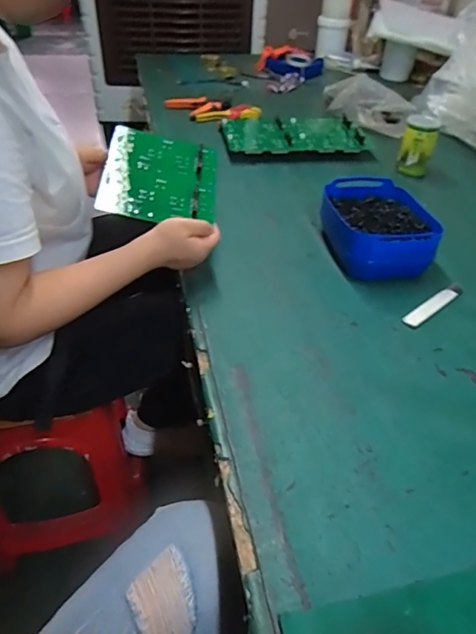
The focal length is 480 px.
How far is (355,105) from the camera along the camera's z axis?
4.022 feet

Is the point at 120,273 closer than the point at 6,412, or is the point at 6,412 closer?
the point at 120,273

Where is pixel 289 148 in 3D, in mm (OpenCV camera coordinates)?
(114, -372, 1069)

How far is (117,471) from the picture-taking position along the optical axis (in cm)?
103.0

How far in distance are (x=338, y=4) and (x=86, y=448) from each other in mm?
1612

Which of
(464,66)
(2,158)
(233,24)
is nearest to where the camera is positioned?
(2,158)

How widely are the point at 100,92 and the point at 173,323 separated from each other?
5.209 feet

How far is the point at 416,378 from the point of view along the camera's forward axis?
1.940 ft

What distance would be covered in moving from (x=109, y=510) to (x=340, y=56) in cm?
160.3

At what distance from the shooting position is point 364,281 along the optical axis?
727 millimetres

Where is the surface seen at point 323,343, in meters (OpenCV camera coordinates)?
(0.113, 0.035, 0.637)

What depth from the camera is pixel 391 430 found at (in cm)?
53.1

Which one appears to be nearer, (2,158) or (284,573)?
(284,573)

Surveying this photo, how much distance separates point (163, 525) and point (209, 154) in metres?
0.562

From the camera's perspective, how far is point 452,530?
0.449 metres

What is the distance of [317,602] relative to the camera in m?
0.394

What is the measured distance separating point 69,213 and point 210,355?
0.285 metres

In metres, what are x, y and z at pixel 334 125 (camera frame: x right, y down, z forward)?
(0.229, -0.453, 1.145)

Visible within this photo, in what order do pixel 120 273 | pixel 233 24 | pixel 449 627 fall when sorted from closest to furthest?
pixel 449 627, pixel 120 273, pixel 233 24

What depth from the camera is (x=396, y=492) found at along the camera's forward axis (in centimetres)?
47.7

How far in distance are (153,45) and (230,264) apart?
1551 millimetres

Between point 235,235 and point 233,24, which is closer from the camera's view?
point 235,235

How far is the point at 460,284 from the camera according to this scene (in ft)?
2.440
